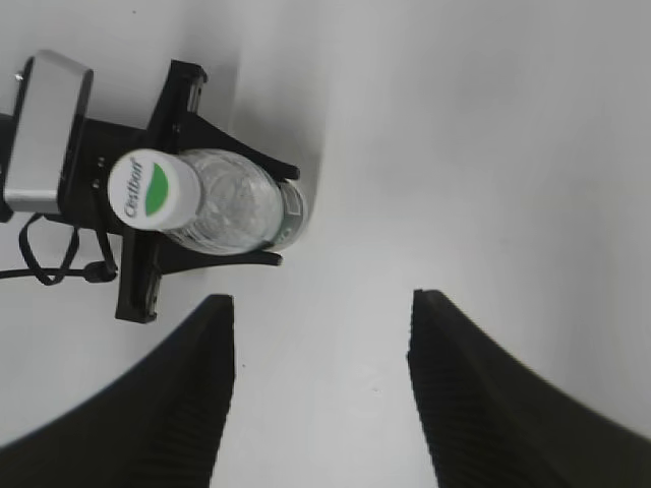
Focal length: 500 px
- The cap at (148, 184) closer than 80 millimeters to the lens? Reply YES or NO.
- NO
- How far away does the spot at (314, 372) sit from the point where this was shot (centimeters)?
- 36.5 centimeters
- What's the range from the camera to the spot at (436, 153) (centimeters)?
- 34.5 centimeters
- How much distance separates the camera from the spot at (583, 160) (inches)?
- 12.9 inches
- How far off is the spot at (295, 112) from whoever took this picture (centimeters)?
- 36.4 centimeters
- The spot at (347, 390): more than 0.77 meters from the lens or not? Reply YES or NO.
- NO
